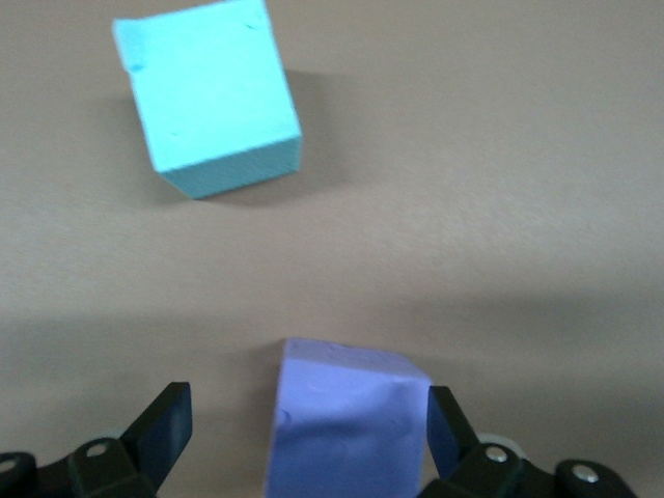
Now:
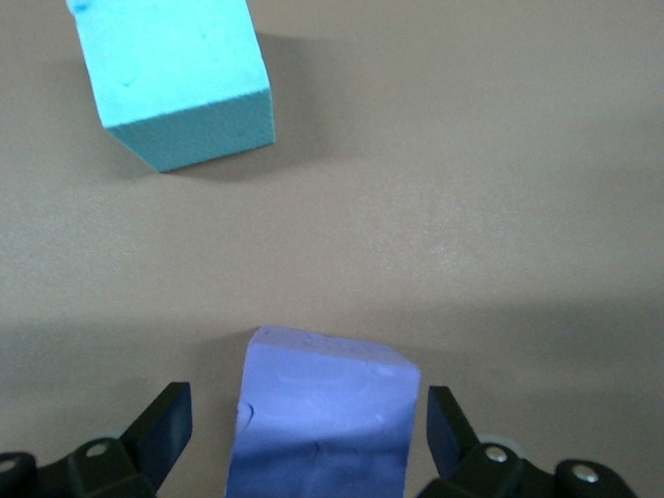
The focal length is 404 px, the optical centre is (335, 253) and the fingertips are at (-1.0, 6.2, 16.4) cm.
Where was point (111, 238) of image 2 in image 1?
[150, 259]
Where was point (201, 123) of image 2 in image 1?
[238, 163]
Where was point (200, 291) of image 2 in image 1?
[232, 306]
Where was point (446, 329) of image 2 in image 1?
[453, 339]
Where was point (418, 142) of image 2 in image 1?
[427, 168]
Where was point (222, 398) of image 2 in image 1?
[254, 404]
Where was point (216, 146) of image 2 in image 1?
[246, 177]
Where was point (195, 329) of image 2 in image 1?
[229, 340]
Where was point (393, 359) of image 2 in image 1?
[407, 370]
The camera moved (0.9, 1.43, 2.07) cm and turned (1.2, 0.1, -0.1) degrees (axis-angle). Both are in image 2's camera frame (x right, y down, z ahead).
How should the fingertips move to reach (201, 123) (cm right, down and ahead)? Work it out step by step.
In image 1: (238, 163)
Lens distortion: small
Without the rotation = (238, 163) rotated by (-1.2, -0.1, 0.1) degrees = (238, 172)
Disparity in y = 172 - 123 = 49 px
Pixels from centre = 172 - 253 = -81 px
Depth = (focal length · move down - pixels from centre · move ahead) / disparity = (404 · 1.43 - (-81) · 2.07) / 49 = (577.72 - (-167.67)) / 49 = 745.39 / 49 = 15.2 cm
Right of the camera = (x - centre x) · depth / focal length = (201 - 335) · 15.2 / 404 = -5.0 cm
Down from the camera = (y - centre y) · depth / focal length = (123 - 253) · 15.2 / 404 = -4.9 cm
Offset = (right, down, depth) - fingertips = (-5.0, -4.9, 15.2) - (-1.0, 6.2, 16.4) = (-4.0, -11.1, -1.2) cm
Would the fingertips close on that exact spot? no
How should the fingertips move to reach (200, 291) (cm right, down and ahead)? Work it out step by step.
In image 1: (232, 306)
Lens distortion: small
Without the rotation = (232, 306) rotated by (-1.2, -0.1, 0.1) degrees = (231, 314)
Disparity in x = 231 - 200 = 31 px
Pixels from centre = 231 - 335 = -104 px
Depth = (focal length · move right - pixels from centre · move ahead) / disparity = (404 · 0.9 - (-104) · 2.07) / 31 = (363.6 - (-215.28)) / 31 = 578.88 / 31 = 18.7 cm
Right of the camera = (x - centre x) · depth / focal length = (200 - 335) · 18.7 / 404 = -6.2 cm
Down from the camera = (y - centre y) · depth / focal length = (291 - 253) · 18.7 / 404 = 1.8 cm
Offset = (right, down, depth) - fingertips = (-6.2, 1.8, 18.7) - (-1.0, 6.2, 16.4) = (-5.2, -4.4, 2.3) cm
Would the fingertips close on that exact spot? no
